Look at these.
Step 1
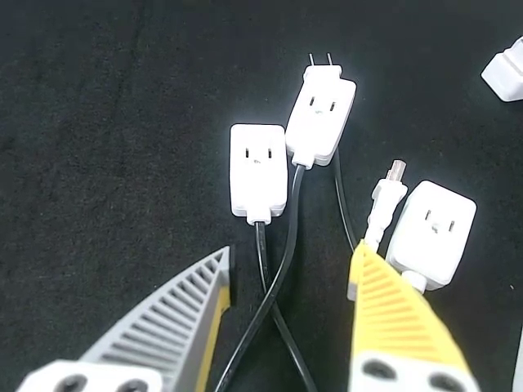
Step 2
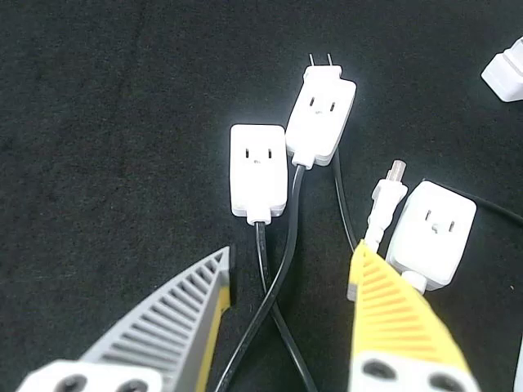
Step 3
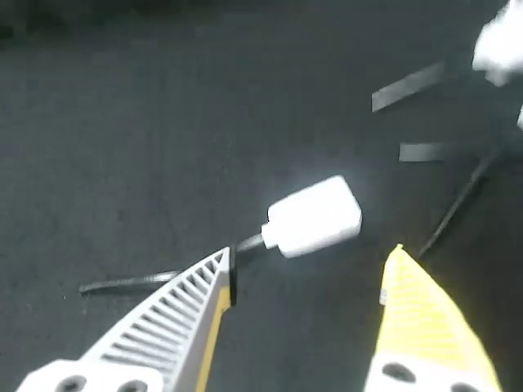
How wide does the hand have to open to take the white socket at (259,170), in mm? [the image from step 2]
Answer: 30 mm or so.
